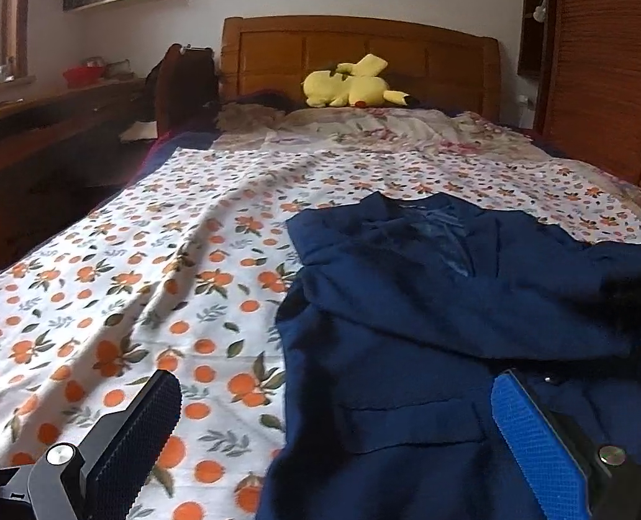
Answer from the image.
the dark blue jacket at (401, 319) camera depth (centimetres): 35.1
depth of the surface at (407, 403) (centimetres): 27.8
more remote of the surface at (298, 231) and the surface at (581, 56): surface at (581, 56)
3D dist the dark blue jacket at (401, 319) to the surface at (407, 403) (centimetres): 9.2
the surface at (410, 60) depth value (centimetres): 173.3
